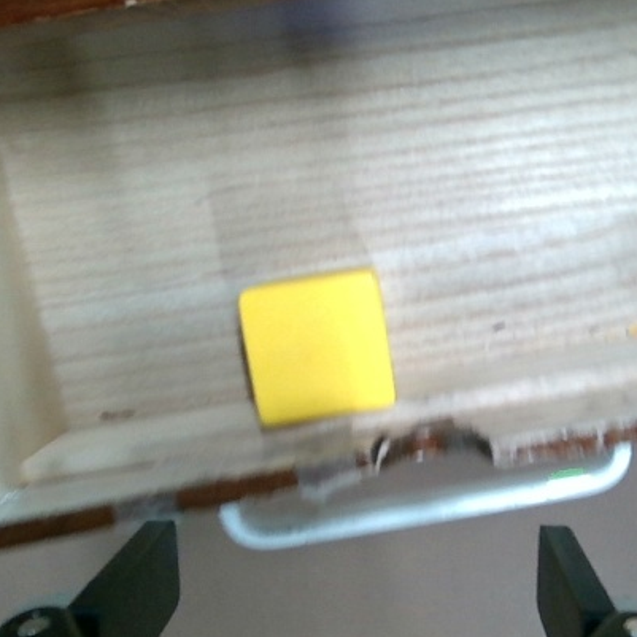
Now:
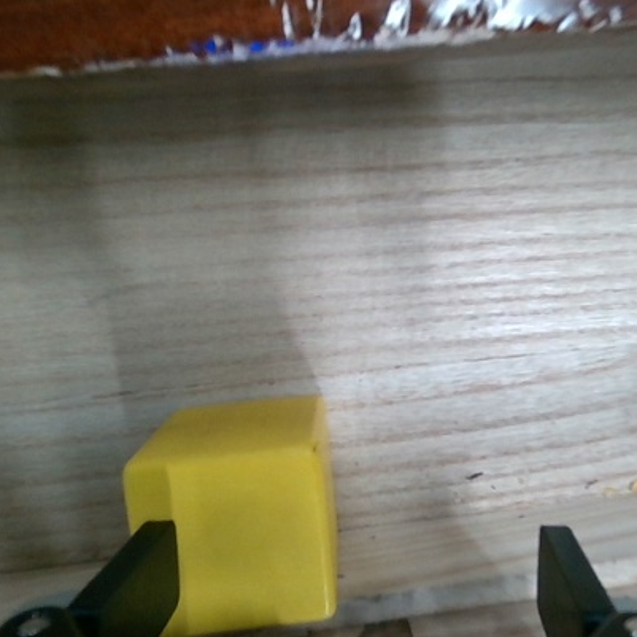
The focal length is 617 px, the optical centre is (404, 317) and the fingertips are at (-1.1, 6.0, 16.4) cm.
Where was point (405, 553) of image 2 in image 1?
[446, 380]
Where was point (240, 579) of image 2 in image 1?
[324, 373]
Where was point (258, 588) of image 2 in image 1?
[337, 380]
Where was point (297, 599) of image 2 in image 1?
[367, 387]
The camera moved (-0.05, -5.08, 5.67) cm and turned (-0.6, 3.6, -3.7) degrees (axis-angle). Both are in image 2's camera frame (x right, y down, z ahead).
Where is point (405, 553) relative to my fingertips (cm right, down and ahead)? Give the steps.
In image 1: (446, 380)
Lens distortion: small
With the camera's turn undone = (446, 380) rotated by (0.6, -3.6, 3.7) degrees = (403, 375)
Parallax in y = 375 - 553 = -178 px
Pixels from centre = 375 - 317 = 58 px
Depth = (focal length * move down - pixels from centre * move ahead) / parallax = (617 * (-5.08) - 58 * 5.67) / (-178) = (-3134.36 - 328.86) / (-178) = -3463.22 / (-178) = 19.5 cm
Right of the camera = (x - centre x) * depth / focal length = (405 - 404) * 19.5 / 617 = 0.0 cm
Down from the camera = (y - centre y) * depth / focal length = (553 - 317) * 19.5 / 617 = 7.5 cm
From the fingertips = (right, down, depth) - fingertips = (0.0, 7.5, 19.5) - (-1.1, 6.0, 16.4) = (1.1, 1.5, 3.1) cm
Would the fingertips close on that exact spot? no
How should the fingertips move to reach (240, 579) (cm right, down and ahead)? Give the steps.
In image 1: (324, 373)
Lens distortion: small
With the camera's turn undone = (324, 373) rotated by (0.6, -3.6, 3.7) degrees = (281, 360)
Parallax in y = 360 - 579 = -219 px
Pixels from centre = 360 - 317 = 43 px
Depth = (focal length * move down - pixels from centre * move ahead) / parallax = (617 * (-5.08) - 43 * 5.67) / (-219) = (-3134.36 - 243.81) / (-219) = -3378.17 / (-219) = 15.4 cm
Right of the camera = (x - centre x) * depth / focal length = (240 - 404) * 15.4 / 617 = -4.1 cm
Down from the camera = (y - centre y) * depth / focal length = (579 - 317) * 15.4 / 617 = 6.5 cm
From the fingertips = (right, down, depth) - fingertips = (-4.1, 6.5, 15.4) - (-1.1, 6.0, 16.4) = (-3.0, 0.5, -1.0) cm
Would the fingertips close on that exact spot? maybe
